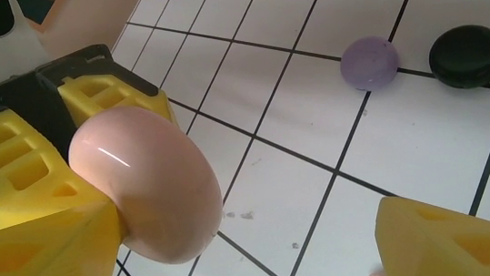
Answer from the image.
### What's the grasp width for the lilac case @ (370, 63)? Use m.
0.049m

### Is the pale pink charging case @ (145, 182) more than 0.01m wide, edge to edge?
Yes

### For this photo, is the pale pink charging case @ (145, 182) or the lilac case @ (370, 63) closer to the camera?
The pale pink charging case

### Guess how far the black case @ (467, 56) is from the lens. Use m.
0.256m

